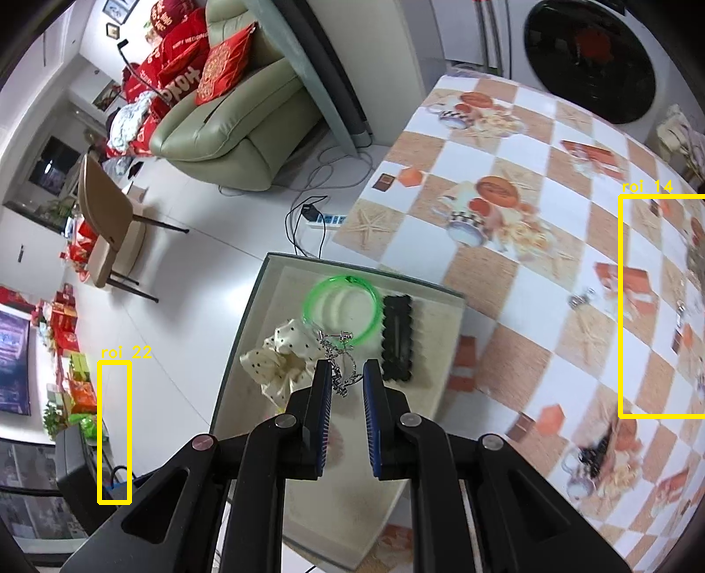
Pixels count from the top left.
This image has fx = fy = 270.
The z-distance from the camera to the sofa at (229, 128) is 63.0 centimeters.
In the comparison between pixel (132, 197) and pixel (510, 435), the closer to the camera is pixel (510, 435).
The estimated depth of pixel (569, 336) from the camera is 19.2 centimeters.
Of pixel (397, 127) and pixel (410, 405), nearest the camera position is pixel (410, 405).
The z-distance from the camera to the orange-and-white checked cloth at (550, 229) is 22.0 centimeters.
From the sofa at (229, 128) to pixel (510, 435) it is 91.2 centimeters.
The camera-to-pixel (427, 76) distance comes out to 61.8 centimeters.
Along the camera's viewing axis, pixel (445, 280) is 25.1 centimeters out.
